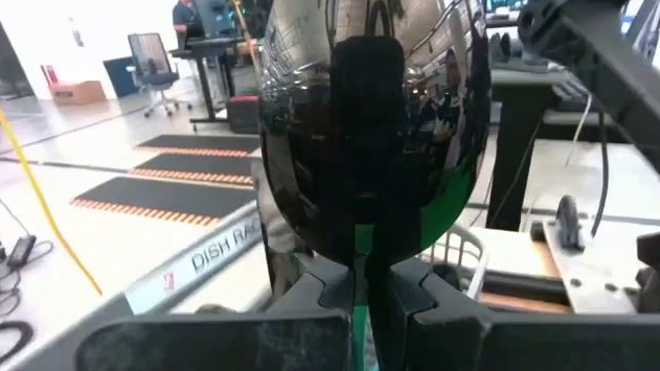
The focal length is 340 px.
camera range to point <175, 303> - 131 millimeters
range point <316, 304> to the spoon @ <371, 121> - 36 millimeters
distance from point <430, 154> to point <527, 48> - 395 millimeters
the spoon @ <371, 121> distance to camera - 66 millimeters
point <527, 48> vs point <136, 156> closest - point <527, 48>
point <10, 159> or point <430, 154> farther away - point <10, 159>
